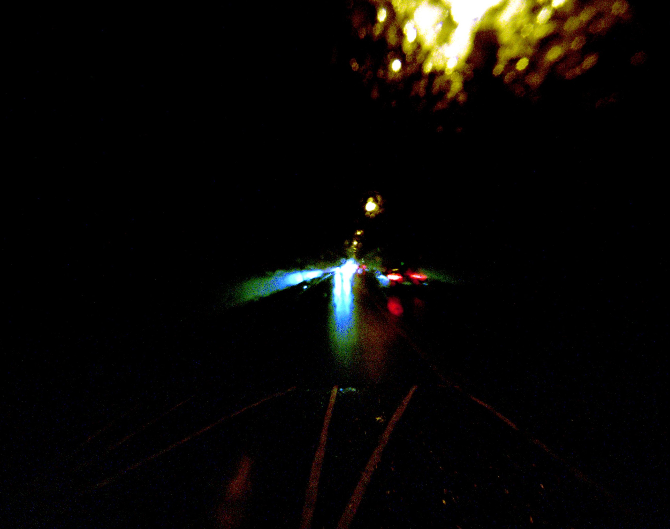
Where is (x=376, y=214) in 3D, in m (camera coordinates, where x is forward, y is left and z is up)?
(15.17, -2.61, 3.40)

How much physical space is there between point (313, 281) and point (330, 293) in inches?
333

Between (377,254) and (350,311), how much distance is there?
139ft

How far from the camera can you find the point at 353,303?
32.7 feet

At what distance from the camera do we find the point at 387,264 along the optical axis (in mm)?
37442

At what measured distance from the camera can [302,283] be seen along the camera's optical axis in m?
19.9

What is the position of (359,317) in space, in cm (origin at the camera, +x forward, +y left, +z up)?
(737, -71, -157)

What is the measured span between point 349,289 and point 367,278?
11266 millimetres

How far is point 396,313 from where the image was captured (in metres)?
7.59

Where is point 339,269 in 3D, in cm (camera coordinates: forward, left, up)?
(4151, -56, -34)

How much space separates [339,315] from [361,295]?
4886mm

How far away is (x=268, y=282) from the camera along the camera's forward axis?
482 inches

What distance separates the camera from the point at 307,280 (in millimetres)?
23504

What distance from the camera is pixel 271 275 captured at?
12.7m

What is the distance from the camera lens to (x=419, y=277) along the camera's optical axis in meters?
8.75

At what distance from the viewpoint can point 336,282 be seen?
71.4 feet

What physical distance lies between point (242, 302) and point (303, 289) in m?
6.38
